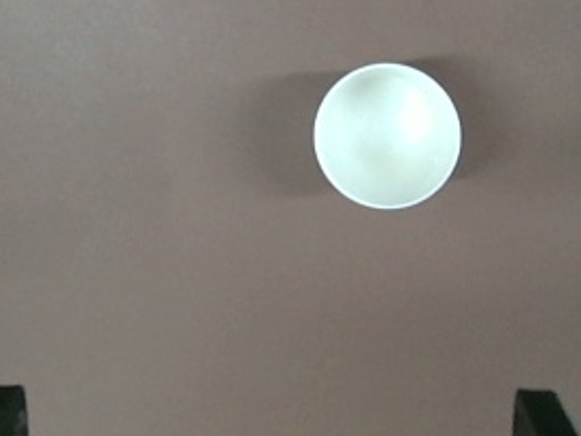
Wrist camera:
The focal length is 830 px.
- Along the viewing direction, how far away is the spot at (513, 200)?
- 20.4 inches
- Camera distance of the spot at (373, 396)?
- 21.9 inches
- Based on this photo, what's the distance between the spot at (354, 62) and the spot at (373, 396)?
- 8.7 inches
- How far from the camera would you say the spot at (354, 62) is?
- 19.7 inches
- Checking: how far is the spot at (560, 239) from the spot at (513, 200)?
- 1.6 inches
- How far off is the spot at (273, 432) from whoever took this picture?
- 22.4 inches
